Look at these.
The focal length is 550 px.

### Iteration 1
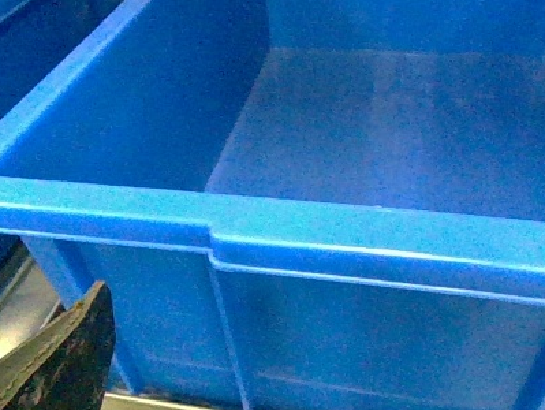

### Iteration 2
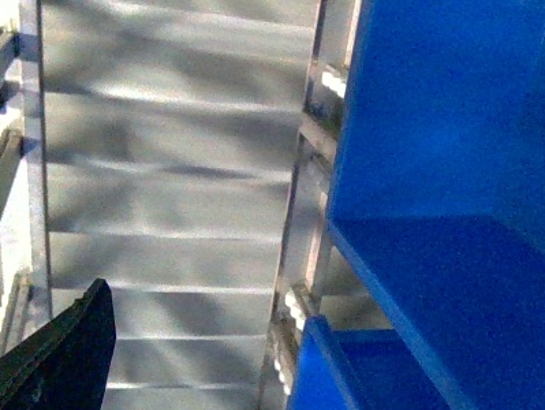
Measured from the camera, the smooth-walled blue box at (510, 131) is 50cm away.
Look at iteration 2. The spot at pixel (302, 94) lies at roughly 107cm from the camera.
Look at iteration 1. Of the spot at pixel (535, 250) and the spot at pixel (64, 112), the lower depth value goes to the spot at pixel (535, 250).
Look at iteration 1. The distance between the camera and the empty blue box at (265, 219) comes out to 17cm.
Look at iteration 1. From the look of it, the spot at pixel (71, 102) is 25cm from the camera.
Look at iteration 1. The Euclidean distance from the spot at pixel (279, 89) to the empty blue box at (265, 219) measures 42cm.
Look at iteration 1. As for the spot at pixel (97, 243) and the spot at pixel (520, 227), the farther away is the spot at pixel (97, 243).
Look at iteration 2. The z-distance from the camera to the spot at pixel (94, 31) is 97cm.
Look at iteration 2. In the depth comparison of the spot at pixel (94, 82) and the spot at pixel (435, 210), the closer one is the spot at pixel (435, 210).
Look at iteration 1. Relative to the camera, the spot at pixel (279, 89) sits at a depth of 57cm.
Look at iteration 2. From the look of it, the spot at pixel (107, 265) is 116cm from the camera.
